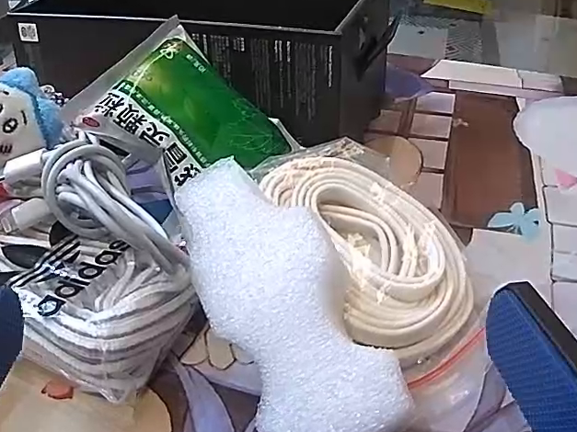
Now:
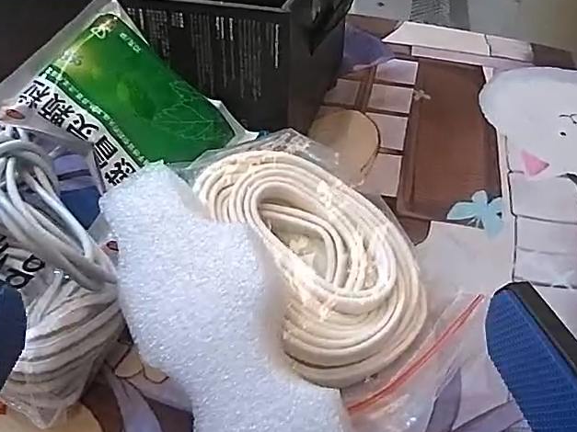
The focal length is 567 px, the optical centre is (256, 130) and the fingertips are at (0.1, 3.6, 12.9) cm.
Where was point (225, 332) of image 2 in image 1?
[291, 303]
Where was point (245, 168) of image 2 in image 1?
[305, 171]
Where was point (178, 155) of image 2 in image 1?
[241, 164]
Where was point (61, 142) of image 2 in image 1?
[132, 150]
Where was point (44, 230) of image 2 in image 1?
[128, 210]
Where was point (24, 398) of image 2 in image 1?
[96, 378]
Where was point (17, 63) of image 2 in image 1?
[89, 80]
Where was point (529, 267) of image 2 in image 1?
[565, 267]
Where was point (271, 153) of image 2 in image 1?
[327, 159]
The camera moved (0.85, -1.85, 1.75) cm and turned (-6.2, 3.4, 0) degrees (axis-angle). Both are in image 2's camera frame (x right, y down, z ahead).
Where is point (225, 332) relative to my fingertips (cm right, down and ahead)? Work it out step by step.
Same point in image 1: (291, 303)
Lens distortion: small
Corrected for the turn = (291, 303) rotated by (6.2, -3.4, 0) degrees = (257, 238)
Shift in y = 238 - 332 = -94 px
Pixels from centre = 238 - 130 = 108 px
Depth = (focal length * move down - pixels from centre * move ahead) / shift = (567 * (-1.85) - 108 * 1.75) / (-94) = (-1048.95 - 189) / (-94) = -1237.95 / (-94) = 13.2 cm
Right of the camera: about -0.8 cm
Down from the camera: about 4.9 cm
From the fingertips = (right, down, depth) - fingertips = (-0.8, 4.9, 13.2) - (0.1, 3.6, 12.9) = (-0.9, 1.3, 0.3) cm
Is that point where the fingertips would close? maybe
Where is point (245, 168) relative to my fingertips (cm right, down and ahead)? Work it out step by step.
Same point in image 1: (305, 171)
Lens distortion: small
Corrected for the turn = (305, 171) rotated by (6.2, -3.4, 0) degrees = (271, 110)
Shift in y = 110 - 168 = -58 px
Pixels from centre = 110 - 130 = -20 px
Depth = (focal length * move down - pixels from centre * move ahead) / shift = (567 * (-1.85) - (-20) * 1.75) / (-58) = (-1048.95 - (-35)) / (-58) = -1013.95 / (-58) = 17.5 cm
Right of the camera = (x - centre x) * depth / focal length = (245 - 256) * 17.5 / 567 = -0.3 cm
Down from the camera = (y - centre y) * depth / focal length = (168 - 130) * 17.5 / 567 = 1.2 cm
From the fingertips = (right, down, depth) - fingertips = (-0.3, 1.2, 17.5) - (0.1, 3.6, 12.9) = (-0.4, -2.4, 4.6) cm
Is that point where the fingertips would close? no
